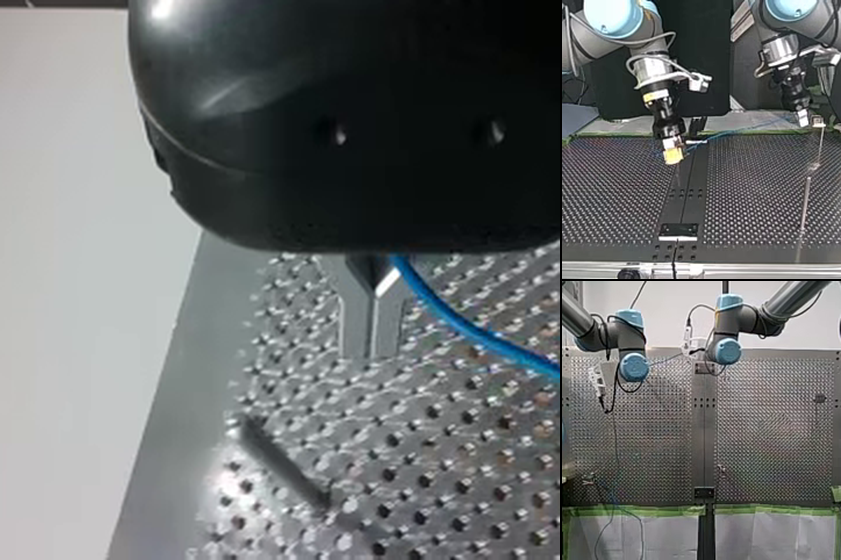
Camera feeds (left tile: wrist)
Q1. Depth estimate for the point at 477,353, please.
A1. 415 mm from the camera.

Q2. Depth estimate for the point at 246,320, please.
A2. 456 mm from the camera.

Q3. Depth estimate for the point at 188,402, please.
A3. 439 mm from the camera.

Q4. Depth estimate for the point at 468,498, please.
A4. 378 mm from the camera.

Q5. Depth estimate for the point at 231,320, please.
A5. 458 mm from the camera.

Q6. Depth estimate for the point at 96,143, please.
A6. 559 mm from the camera.

